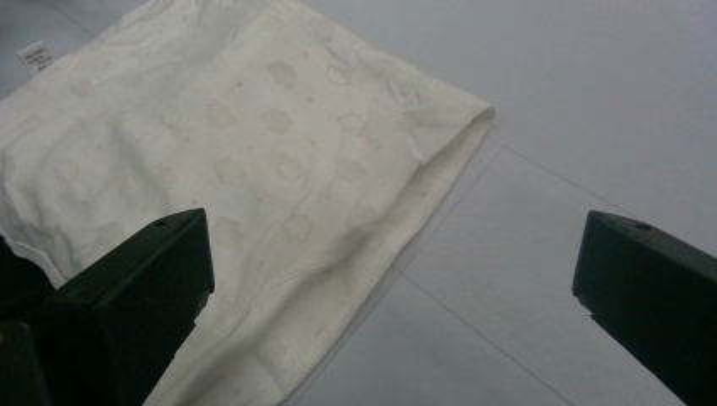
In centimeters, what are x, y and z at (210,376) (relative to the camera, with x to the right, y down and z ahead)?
(-6.6, 7.9, 16.5)

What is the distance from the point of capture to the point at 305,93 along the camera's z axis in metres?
0.229

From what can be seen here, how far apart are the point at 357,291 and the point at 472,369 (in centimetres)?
5.9

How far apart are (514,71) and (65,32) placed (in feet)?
1.143

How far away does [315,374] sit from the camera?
0.162 metres

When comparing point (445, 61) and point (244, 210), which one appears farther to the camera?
point (445, 61)

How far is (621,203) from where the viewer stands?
0.592 ft

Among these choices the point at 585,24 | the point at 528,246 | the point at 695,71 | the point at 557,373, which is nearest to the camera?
the point at 557,373

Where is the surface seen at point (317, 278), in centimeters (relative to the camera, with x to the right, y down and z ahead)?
(-1.9, 3.6, 17.5)

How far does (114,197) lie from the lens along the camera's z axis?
215mm

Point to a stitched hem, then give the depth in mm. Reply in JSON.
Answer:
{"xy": [339, 293], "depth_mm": 171}

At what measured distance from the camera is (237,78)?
0.230 meters

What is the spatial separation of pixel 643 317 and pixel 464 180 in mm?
127

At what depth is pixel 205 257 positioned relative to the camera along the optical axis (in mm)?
89

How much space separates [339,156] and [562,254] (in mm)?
123

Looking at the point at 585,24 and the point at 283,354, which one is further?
the point at 585,24

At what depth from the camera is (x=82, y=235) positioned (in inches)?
8.13

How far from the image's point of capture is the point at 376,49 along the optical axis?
0.793ft
